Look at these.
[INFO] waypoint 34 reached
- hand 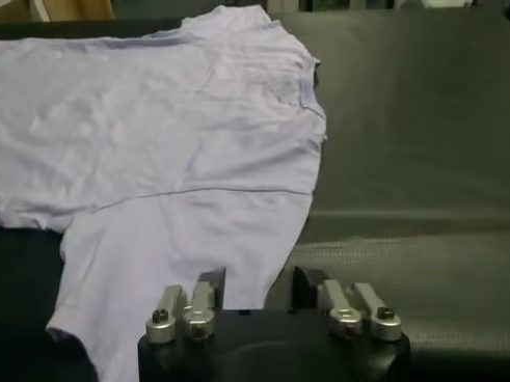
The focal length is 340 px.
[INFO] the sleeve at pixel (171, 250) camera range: 0.243 meters
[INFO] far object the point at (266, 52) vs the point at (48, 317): The point at (266, 52)
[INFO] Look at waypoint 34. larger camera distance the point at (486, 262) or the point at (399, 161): The point at (399, 161)
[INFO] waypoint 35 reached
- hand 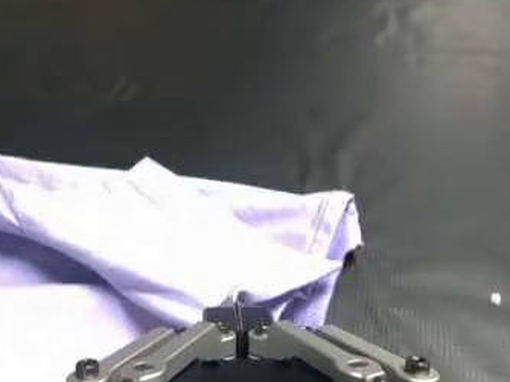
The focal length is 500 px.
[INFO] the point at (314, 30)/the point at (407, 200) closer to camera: The point at (407, 200)
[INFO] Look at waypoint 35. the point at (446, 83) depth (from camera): 0.426 meters
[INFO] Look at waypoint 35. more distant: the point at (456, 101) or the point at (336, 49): The point at (336, 49)
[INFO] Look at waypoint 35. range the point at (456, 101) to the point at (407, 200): 0.119 meters
